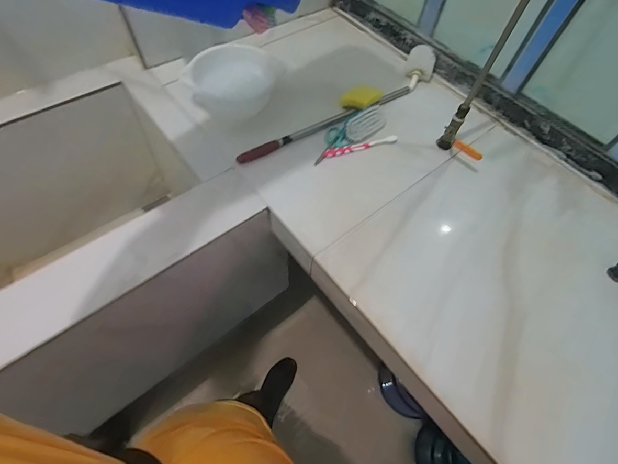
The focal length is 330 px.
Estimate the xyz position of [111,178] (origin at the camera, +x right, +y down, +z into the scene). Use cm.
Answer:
(-60.7, -16.5, 100.1)

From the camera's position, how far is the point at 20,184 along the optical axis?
839 millimetres

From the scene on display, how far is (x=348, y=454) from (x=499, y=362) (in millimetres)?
977

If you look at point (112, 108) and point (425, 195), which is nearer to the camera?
point (425, 195)

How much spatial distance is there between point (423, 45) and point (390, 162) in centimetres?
37.3

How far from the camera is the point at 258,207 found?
0.66m

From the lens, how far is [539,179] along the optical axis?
716 millimetres

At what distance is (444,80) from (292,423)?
1405mm

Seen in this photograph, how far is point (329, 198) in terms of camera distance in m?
0.69

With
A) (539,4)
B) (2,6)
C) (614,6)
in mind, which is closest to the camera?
(614,6)

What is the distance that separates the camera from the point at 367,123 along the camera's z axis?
74.8 centimetres

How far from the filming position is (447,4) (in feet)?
2.58

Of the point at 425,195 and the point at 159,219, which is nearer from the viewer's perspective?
the point at 159,219

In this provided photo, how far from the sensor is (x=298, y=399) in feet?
4.62

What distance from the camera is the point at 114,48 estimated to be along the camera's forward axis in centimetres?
106.2

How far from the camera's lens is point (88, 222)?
102.9cm

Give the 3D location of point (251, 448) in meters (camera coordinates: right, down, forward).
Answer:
(-0.068, 0.254, 0.383)

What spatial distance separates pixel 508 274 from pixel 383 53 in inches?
26.19

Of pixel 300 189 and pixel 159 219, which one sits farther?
pixel 300 189

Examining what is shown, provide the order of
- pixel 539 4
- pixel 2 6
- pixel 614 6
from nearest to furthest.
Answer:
pixel 614 6 < pixel 539 4 < pixel 2 6

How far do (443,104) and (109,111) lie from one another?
873 millimetres

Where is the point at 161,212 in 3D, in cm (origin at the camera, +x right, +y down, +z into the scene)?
(-28.2, -3.7, 62.2)

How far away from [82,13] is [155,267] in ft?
2.76
